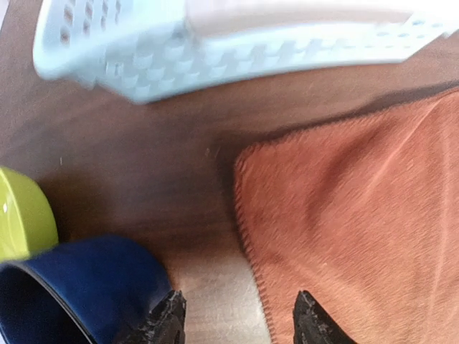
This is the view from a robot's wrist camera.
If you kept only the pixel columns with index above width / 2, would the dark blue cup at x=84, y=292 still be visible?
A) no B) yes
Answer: A
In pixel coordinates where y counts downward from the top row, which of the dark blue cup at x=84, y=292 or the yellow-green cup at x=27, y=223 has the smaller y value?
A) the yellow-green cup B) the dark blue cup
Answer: A
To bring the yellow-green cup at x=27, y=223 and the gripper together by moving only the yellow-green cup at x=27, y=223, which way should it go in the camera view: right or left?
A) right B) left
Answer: A
